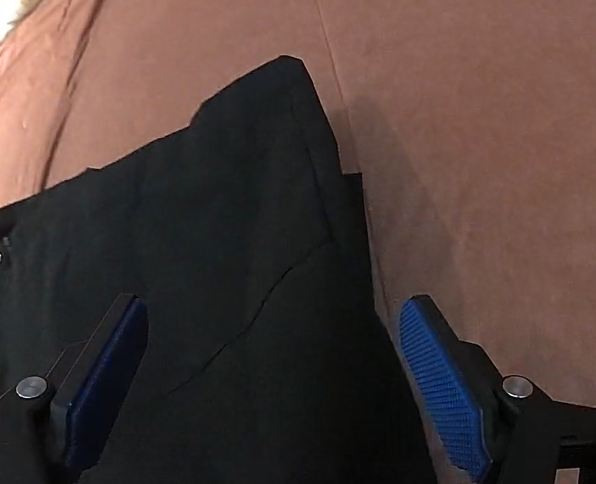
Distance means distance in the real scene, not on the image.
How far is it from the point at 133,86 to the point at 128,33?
8.9cm

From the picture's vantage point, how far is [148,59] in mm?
320

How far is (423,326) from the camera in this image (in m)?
0.11

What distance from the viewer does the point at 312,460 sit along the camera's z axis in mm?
150

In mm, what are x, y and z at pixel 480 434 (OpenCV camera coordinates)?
(34, 36, 71)

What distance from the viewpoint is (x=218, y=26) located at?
29.1 centimetres

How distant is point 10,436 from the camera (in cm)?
5.9

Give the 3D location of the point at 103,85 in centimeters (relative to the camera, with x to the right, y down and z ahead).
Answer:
(-17.2, -13.4, 34.1)

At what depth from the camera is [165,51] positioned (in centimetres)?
31.2

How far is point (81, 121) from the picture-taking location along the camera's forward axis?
0.34 meters

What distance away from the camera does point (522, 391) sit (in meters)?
0.08

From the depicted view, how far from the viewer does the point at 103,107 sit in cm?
32.5

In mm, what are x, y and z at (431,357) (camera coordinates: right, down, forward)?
(32, 28, 100)
